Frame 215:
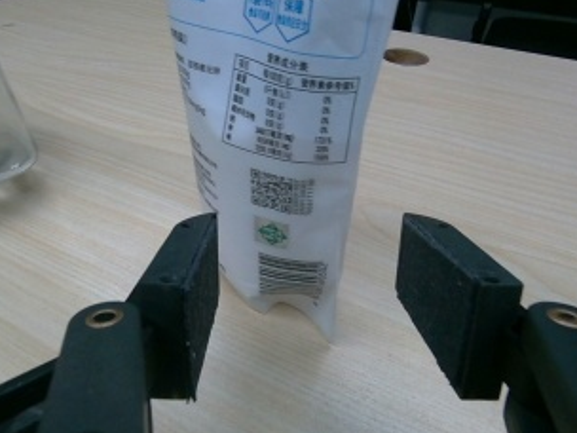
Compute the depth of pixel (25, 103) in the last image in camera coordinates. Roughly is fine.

Roughly 329 millimeters.

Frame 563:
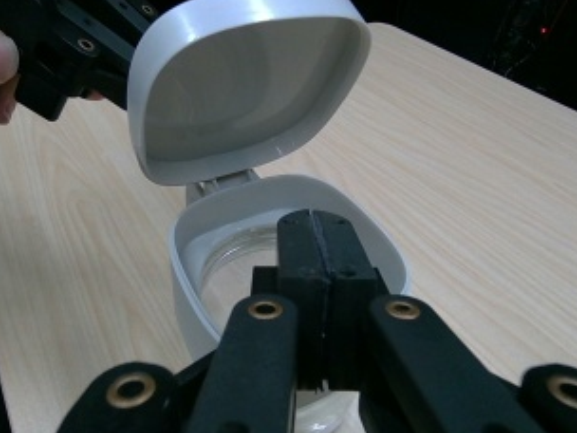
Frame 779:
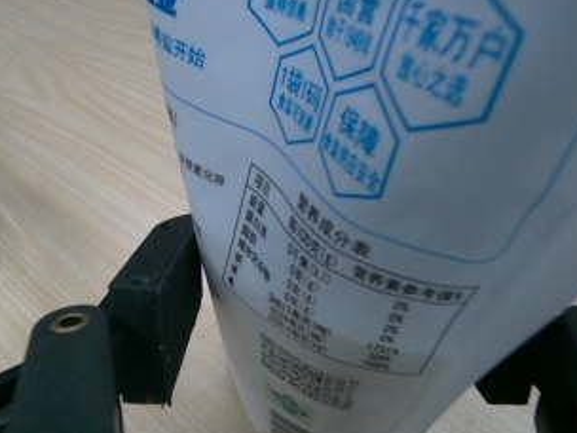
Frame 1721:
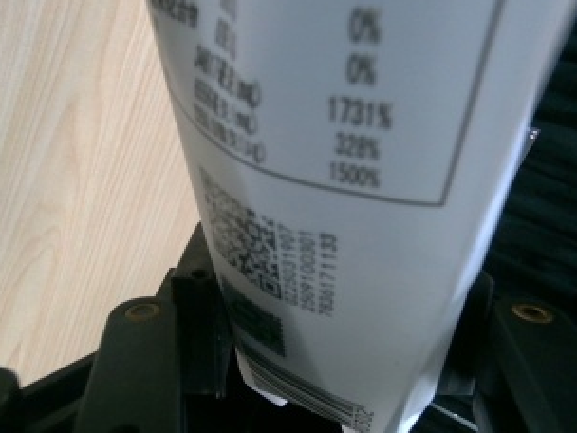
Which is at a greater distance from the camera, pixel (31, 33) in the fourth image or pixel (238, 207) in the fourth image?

Pixel (31, 33) in the fourth image.

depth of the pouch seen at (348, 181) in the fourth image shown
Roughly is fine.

Roughly 53 millimeters.

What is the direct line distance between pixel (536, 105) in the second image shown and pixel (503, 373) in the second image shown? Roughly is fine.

Roughly 378 millimeters.

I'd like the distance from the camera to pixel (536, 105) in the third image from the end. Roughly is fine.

Roughly 490 millimeters.

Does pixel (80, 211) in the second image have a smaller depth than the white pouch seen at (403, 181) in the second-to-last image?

No.

